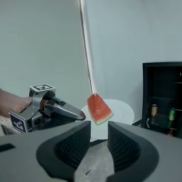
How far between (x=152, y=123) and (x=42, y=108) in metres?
0.943

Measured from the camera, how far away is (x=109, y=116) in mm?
220

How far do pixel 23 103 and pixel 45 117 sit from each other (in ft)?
0.241

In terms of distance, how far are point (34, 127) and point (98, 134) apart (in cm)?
15.5

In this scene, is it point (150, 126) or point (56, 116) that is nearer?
point (56, 116)

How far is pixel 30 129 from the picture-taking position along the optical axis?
0.193 m

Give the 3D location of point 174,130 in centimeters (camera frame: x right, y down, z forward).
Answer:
(74.2, 39.2, 58.5)

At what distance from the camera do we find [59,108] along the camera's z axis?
0.233m

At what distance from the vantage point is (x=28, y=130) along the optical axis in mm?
191

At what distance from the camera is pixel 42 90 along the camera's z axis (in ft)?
0.828

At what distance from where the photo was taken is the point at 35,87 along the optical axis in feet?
0.870

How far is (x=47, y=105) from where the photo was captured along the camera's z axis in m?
0.233

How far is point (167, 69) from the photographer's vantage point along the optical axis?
62.0 cm

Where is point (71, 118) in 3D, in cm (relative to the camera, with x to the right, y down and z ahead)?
(-5.2, 7.6, 23.7)

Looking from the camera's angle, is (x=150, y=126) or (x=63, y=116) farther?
(x=150, y=126)

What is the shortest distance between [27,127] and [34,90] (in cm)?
11.2
